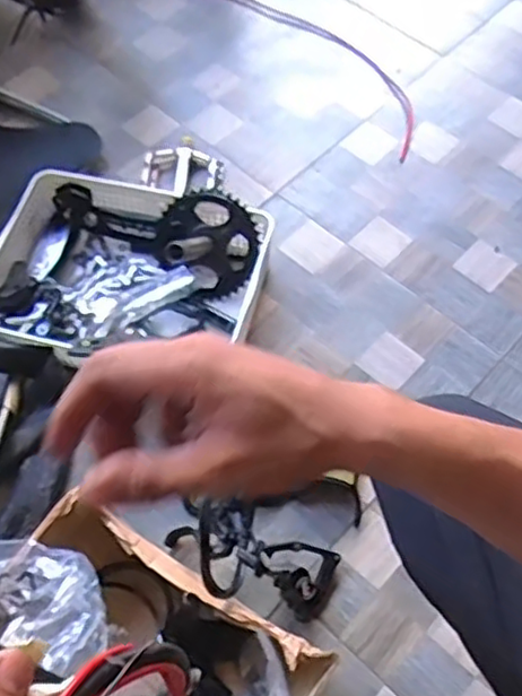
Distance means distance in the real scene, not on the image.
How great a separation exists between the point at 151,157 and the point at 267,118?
196mm

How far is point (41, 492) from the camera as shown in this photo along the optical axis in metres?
0.83

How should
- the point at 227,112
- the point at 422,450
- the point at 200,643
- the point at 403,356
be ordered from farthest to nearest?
the point at 227,112 → the point at 403,356 → the point at 200,643 → the point at 422,450

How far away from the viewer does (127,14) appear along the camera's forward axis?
4.084 feet

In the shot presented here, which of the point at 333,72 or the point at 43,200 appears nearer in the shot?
the point at 43,200

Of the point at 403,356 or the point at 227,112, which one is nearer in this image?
the point at 403,356

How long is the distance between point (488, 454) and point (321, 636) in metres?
0.48

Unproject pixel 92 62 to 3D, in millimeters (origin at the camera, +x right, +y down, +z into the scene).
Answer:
(-268, -454, 1193)

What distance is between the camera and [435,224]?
3.385 ft

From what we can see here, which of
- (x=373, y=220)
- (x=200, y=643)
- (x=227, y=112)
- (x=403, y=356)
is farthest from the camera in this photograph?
(x=227, y=112)

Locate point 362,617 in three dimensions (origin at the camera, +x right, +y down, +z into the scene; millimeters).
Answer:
(108, 289, 766)

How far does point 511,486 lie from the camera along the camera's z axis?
14.15 inches

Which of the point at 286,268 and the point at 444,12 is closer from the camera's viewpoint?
the point at 286,268

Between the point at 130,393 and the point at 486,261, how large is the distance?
77.1 centimetres

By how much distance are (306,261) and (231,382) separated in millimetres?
698

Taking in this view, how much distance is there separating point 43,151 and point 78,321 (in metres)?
0.31

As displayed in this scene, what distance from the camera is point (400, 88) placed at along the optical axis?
1.16 metres

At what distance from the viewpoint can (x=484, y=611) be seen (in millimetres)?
519

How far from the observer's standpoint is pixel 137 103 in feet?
3.79

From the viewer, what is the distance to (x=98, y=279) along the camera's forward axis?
0.96 m

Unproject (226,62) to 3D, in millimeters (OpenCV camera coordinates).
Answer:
(-55, -462, 1200)

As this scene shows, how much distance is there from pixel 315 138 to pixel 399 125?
5.04 inches

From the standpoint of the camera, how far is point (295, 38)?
48.12 inches
